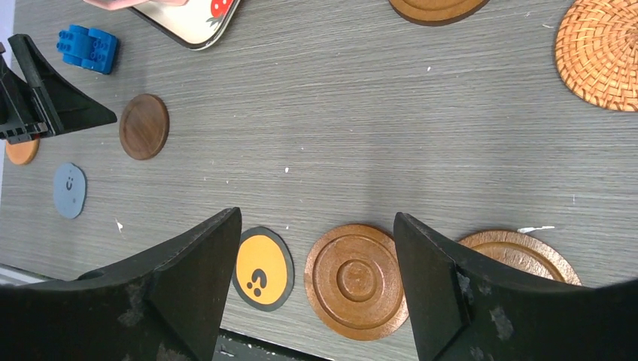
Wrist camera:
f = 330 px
The TCP must translate sideways to align with the glossy brown coaster at (x=350, y=274), by 32 millimetres to the right.
The lateral offset of the woven orange coaster at (x=596, y=39) from the gripper fingertips is 214 millimetres to the right.
